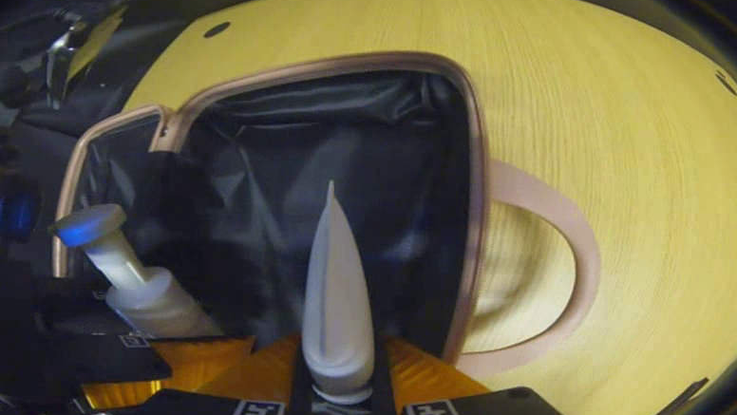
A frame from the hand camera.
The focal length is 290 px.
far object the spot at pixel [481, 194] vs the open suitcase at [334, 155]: open suitcase at [334, 155]
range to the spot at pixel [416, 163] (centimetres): 21.4
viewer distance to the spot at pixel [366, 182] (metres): 0.223
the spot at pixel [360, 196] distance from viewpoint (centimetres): 22.3
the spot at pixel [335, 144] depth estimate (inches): 9.2
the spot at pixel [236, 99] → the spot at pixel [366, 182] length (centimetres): 13.5
